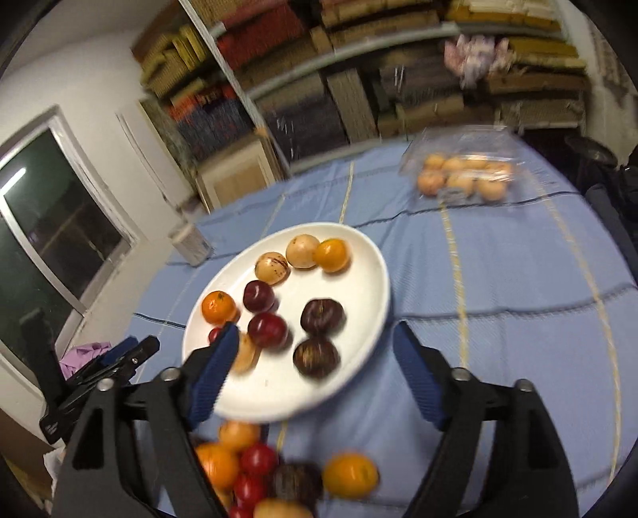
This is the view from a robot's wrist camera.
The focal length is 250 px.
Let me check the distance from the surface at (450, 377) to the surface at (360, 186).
40.3 centimetres

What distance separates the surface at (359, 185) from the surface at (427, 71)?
93.3 centimetres

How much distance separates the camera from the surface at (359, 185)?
43.2 centimetres

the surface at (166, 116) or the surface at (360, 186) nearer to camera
the surface at (360, 186)

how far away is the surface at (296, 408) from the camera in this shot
16.0 centimetres

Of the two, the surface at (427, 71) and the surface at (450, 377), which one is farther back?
the surface at (427, 71)

